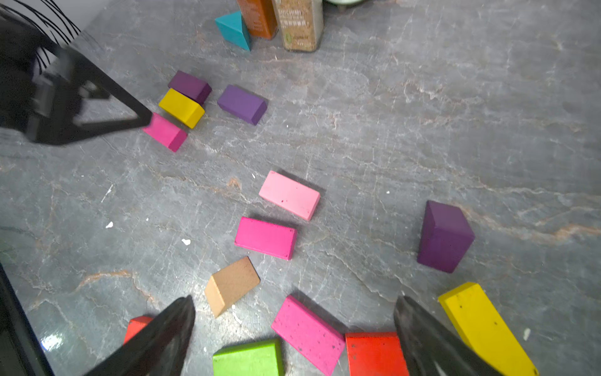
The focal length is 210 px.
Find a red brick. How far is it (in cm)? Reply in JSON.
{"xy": [373, 353], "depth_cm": 16.9}
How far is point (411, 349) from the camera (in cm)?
8.6
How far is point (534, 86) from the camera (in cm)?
21.9
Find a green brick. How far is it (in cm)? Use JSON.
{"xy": [249, 357], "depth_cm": 18.5}
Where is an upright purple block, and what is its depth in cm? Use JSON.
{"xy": [443, 235], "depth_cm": 17.4}
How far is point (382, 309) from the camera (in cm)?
18.9
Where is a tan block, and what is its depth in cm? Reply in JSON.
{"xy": [233, 285], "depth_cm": 20.0}
